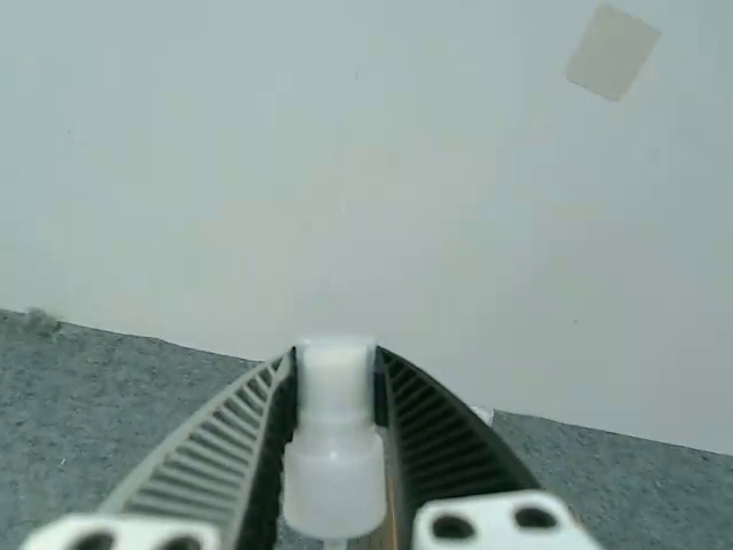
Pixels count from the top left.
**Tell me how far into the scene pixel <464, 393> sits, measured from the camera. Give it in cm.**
Approx. 54.9cm.

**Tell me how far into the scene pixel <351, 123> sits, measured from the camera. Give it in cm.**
Approx. 41.2cm.

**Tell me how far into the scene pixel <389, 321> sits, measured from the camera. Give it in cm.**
Approx. 50.7cm.

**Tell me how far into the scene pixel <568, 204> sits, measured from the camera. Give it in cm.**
Approx. 44.9cm.

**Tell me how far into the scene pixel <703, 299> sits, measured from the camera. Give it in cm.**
Approx. 49.3cm.

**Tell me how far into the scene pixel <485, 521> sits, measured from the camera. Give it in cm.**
Approx. 7.2cm.

